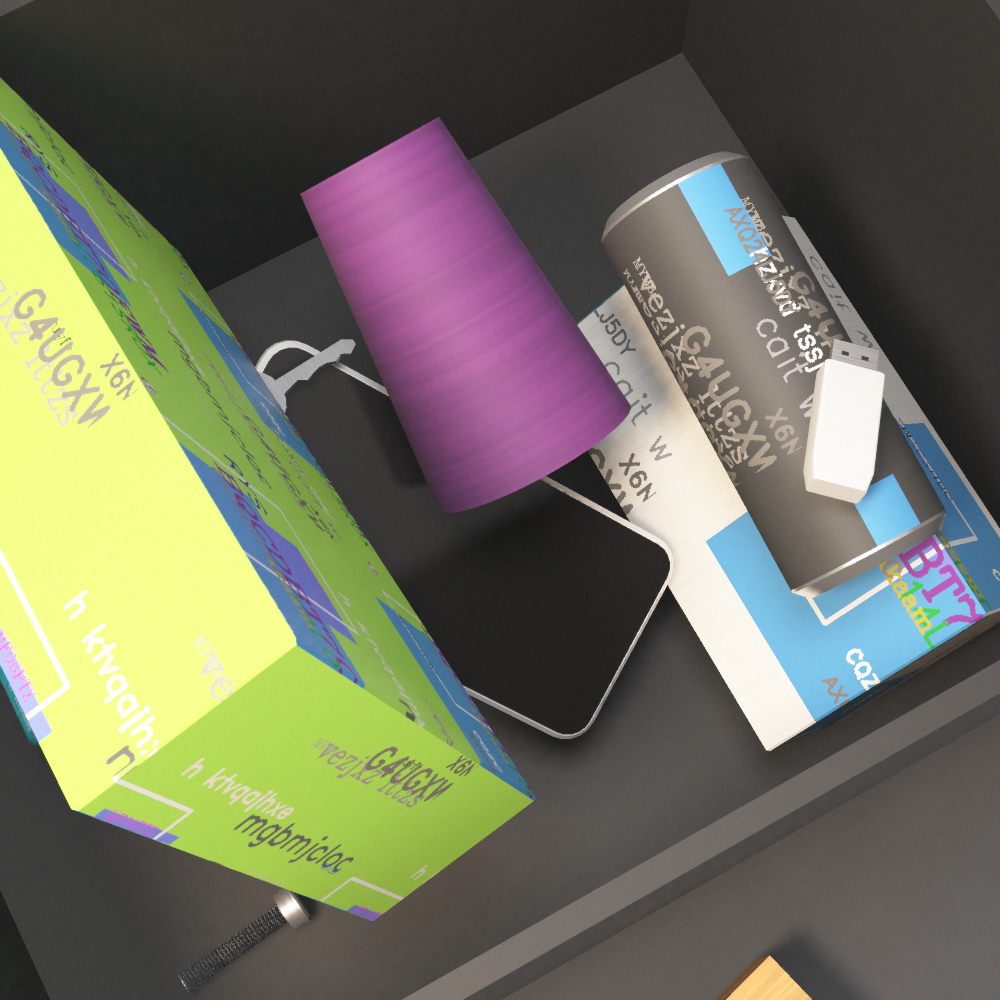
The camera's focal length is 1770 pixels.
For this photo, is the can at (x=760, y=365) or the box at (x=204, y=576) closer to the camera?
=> The box is nearer.
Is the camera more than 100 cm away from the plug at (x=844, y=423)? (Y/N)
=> N
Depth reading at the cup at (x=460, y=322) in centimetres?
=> It's roughly 51.6 cm from the lens.
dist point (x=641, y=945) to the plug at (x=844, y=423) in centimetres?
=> Around 22.3 cm.
